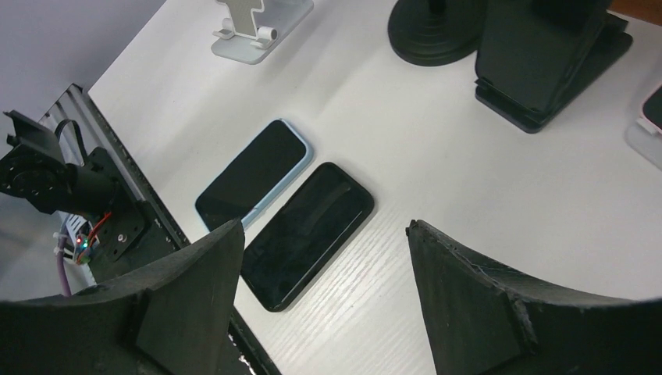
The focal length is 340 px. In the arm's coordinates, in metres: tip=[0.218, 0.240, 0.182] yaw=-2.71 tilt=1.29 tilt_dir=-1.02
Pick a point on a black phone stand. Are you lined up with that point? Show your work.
Black phone stand: pixel (612, 43)
Going straight down, the gripper lands at: (400, 275)
Error right in the picture: about 0.200 m
Error up in the picture: about 0.182 m
Picture right, in the arm's axes = (cos(yaw), sin(yaw)) = (cos(-2.71), sin(-2.71)) = (-0.908, -0.418)
Picture up, in the arm's axes = (-sin(yaw), cos(yaw)) = (0.418, -0.908)
Move = error right * picture right + error up * picture up = 0.200 * (-0.908, -0.418) + 0.182 * (0.418, -0.908) = (-0.106, -0.249) m
Goal = tip + move = (0.218, 0.240) + (-0.106, -0.249) = (0.112, -0.009) m
Distance to move = sqrt((-0.106)^2 + (-0.249)^2) = 0.271 m
Lined up (within 0.02 m)? 0.271 >= 0.02, so no
